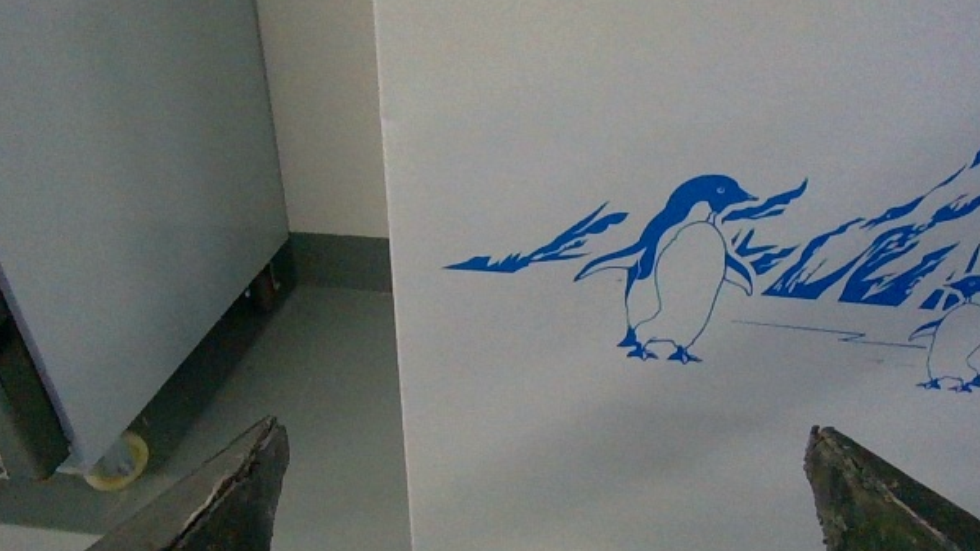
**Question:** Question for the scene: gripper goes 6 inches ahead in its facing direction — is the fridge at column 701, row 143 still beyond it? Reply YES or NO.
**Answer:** YES

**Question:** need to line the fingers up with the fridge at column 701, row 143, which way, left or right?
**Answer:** right

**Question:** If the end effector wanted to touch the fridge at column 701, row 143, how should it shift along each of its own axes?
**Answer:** right 4.2 inches, down 1.1 inches, forward 10.6 inches

